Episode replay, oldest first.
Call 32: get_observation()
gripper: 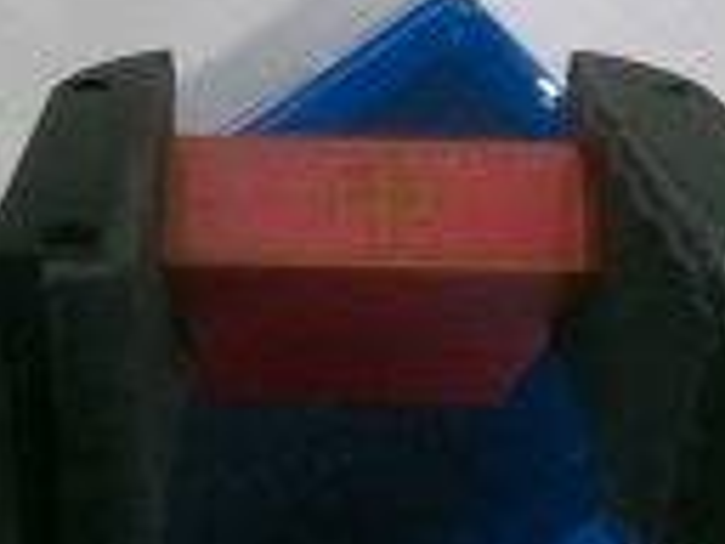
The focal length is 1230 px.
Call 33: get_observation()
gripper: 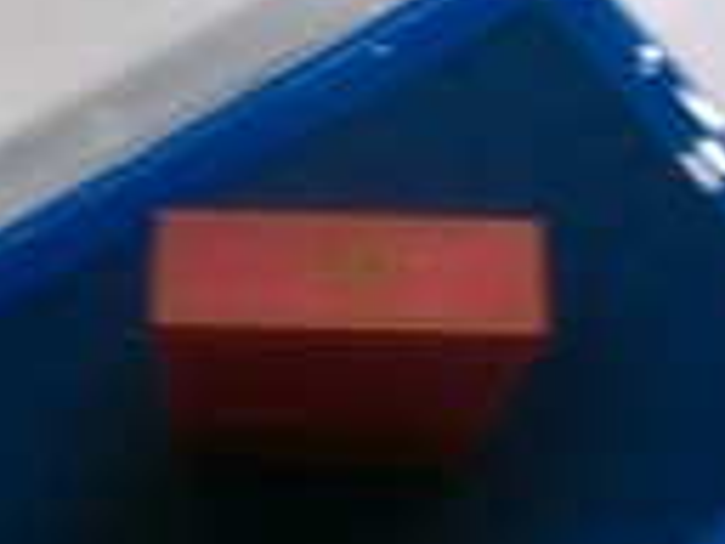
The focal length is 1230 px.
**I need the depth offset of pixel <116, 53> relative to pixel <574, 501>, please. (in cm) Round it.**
4

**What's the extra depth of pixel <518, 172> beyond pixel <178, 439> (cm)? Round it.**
2

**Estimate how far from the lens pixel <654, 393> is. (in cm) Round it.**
15

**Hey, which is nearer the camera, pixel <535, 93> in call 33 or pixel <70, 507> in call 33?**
pixel <70, 507> in call 33

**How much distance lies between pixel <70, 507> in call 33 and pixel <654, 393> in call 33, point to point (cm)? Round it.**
7

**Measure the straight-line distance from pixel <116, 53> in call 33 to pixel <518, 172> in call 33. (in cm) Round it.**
6

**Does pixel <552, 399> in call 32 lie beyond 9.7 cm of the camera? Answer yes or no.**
Yes

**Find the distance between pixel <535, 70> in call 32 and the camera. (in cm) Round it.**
19

